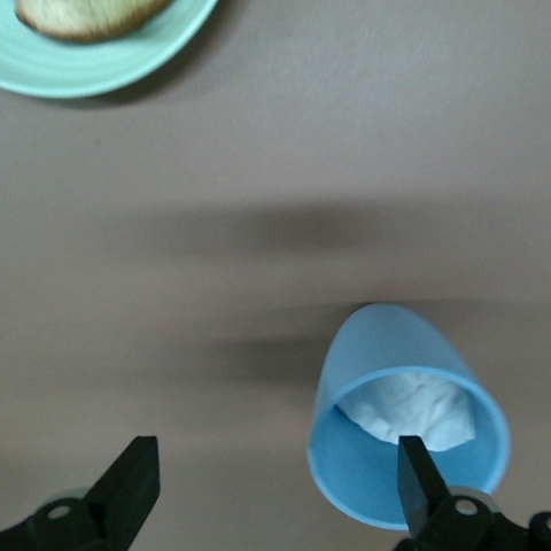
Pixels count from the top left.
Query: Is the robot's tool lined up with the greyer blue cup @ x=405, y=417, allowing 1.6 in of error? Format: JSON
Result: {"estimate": false}
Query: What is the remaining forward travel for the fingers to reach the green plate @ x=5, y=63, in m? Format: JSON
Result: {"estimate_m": 0.072}
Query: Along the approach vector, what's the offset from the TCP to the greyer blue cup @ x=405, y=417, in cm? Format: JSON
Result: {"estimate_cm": 6.6}
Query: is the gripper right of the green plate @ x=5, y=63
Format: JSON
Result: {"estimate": true}
